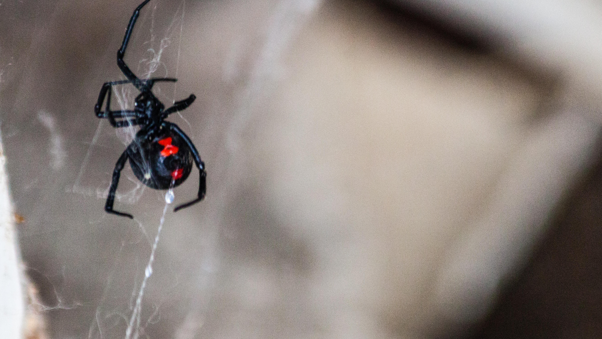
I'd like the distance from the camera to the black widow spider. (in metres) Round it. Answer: 0.12 metres
